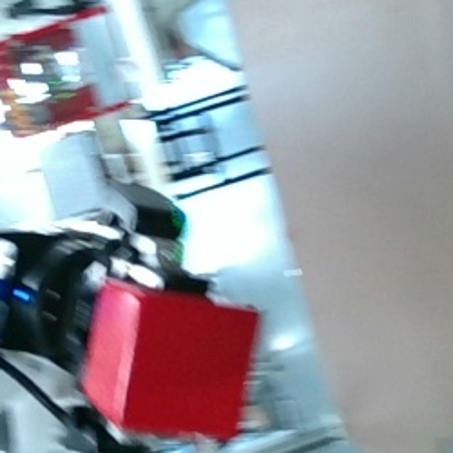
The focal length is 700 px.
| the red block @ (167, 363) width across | 5.3 centimeters |
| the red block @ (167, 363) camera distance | 20.2 centimeters |
